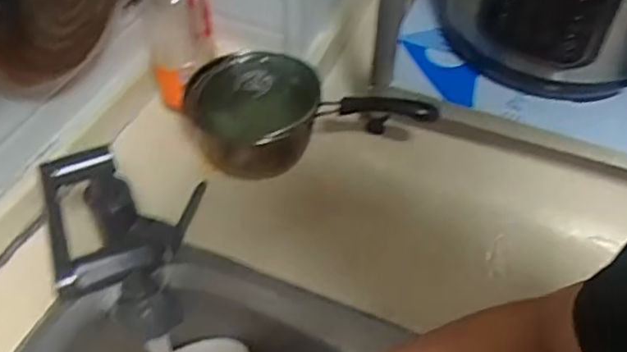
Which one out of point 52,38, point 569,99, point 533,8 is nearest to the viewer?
point 52,38

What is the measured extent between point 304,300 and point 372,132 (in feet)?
0.893

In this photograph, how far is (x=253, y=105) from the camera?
2.456ft

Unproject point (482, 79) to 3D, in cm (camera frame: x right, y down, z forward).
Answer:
(21.8, -12.5, 78.6)

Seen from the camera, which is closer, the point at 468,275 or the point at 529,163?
the point at 468,275

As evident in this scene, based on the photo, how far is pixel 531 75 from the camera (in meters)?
0.715

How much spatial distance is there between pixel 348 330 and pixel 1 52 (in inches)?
17.00

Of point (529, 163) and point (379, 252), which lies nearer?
point (379, 252)

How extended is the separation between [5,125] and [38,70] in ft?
0.257

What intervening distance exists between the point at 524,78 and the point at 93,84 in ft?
1.712

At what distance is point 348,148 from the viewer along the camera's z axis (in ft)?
2.660

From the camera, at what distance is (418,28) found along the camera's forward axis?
34.20 inches

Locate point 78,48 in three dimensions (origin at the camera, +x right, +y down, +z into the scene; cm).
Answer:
(-24.8, -13.5, 64.4)

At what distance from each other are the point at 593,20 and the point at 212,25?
44.9 centimetres

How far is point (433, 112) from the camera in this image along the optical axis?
0.716m

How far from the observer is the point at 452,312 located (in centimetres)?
64.6

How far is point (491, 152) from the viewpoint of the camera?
79.7 cm

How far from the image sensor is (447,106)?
2.385 ft

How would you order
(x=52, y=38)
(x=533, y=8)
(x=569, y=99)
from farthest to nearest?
(x=569, y=99)
(x=533, y=8)
(x=52, y=38)

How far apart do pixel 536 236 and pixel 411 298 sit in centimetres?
19.9

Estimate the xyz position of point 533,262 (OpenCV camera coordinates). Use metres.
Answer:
(0.264, 0.105, 0.733)

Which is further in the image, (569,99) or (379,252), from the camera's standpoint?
(569,99)

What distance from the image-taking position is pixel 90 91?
0.757 metres
